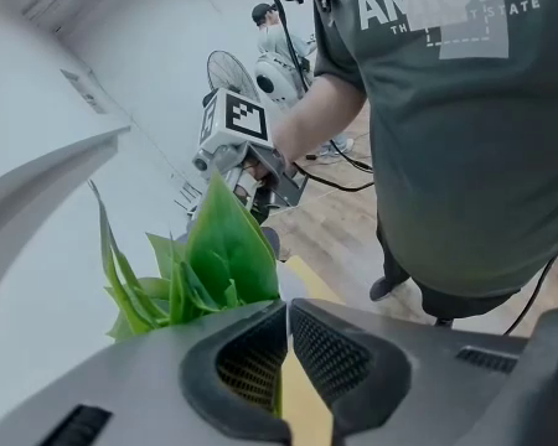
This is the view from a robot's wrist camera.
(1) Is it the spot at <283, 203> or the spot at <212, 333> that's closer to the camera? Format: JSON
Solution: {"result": "spot at <212, 333>"}
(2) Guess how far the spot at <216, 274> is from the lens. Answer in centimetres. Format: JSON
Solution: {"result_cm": 11.2}
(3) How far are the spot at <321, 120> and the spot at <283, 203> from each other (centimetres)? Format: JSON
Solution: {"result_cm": 16.4}
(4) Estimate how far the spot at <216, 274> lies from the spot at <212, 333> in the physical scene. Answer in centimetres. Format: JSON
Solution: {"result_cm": 4.6}
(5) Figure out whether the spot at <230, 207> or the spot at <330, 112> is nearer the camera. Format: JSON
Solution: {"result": "spot at <230, 207>"}
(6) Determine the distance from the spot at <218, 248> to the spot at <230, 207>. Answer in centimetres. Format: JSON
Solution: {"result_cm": 2.6}
